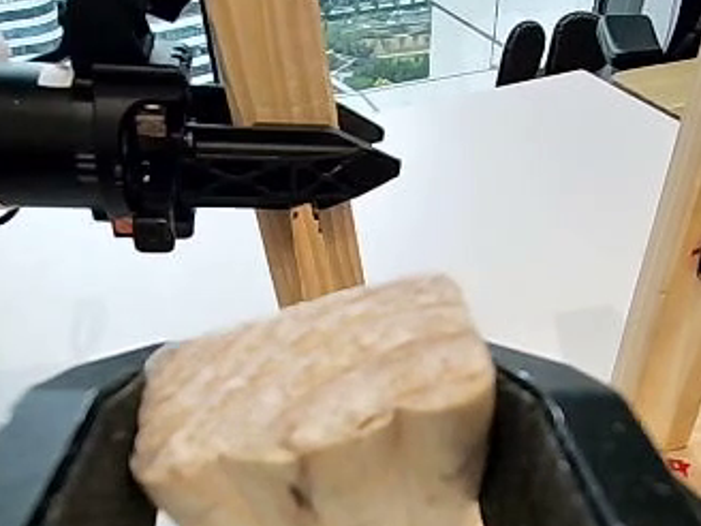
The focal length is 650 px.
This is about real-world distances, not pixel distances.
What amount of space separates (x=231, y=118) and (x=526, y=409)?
205 mm

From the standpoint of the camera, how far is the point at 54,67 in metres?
0.24

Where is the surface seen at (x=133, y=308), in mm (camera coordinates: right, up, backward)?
(-153, -33, -449)

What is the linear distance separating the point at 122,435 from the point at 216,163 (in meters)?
0.18

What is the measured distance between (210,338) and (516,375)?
0.04 m

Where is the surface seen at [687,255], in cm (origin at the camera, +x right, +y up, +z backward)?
(12.1, 0.2, -24.2)

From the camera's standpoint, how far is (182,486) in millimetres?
75

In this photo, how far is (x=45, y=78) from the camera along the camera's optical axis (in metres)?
0.24

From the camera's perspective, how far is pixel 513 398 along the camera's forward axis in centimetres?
7.6

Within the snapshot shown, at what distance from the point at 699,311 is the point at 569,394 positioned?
0.21 metres

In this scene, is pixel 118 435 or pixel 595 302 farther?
pixel 595 302

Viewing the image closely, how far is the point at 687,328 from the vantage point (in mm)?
260

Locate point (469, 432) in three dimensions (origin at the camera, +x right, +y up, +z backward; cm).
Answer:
(1.4, -2.1, -7.8)

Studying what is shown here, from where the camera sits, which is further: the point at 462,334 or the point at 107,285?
the point at 107,285

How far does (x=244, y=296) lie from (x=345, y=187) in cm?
21.7

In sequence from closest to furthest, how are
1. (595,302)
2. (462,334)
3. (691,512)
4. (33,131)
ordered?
(691,512) < (462,334) < (33,131) < (595,302)

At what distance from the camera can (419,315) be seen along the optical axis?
0.08 meters

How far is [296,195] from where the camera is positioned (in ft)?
0.82

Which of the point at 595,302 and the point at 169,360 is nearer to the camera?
the point at 169,360

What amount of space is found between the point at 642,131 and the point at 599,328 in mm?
281

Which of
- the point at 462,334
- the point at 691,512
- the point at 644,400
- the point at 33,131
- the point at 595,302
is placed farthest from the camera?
the point at 595,302

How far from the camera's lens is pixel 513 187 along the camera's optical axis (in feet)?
1.81

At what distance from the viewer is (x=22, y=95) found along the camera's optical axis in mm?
232
